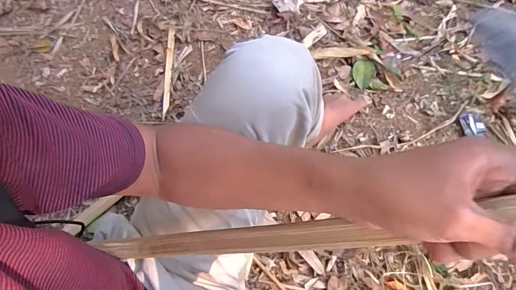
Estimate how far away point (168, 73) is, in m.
0.868
